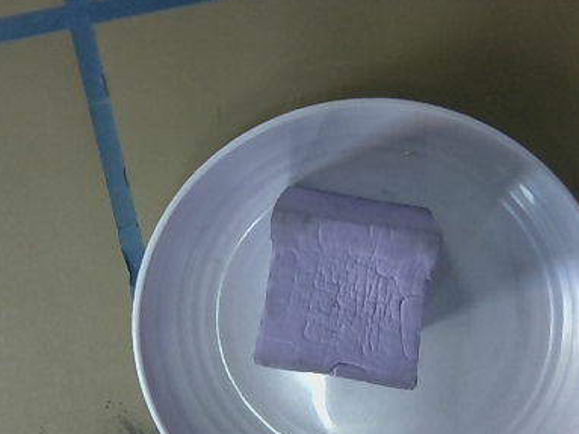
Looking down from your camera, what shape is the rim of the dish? Round
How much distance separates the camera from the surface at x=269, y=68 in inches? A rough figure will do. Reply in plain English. Around 12 inches.
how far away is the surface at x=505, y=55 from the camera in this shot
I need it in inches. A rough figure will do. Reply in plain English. It's about 11 inches away.
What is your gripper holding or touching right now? No gripper is visible in the photo, and nothing can be seen being held or touched.
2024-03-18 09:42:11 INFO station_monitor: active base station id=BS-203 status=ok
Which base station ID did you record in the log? BS-203
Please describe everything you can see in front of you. A light purple block with a wrinkled, creased top rests in a pale round dish. The dish sits on a brownish-tan surface, with strips of blue tape crossing at the upper left. Part of the dish is cut off by the edges of the view.
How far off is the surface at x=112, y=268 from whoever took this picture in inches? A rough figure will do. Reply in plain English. Approximately 13 inches.
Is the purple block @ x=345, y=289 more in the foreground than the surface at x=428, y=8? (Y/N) Y
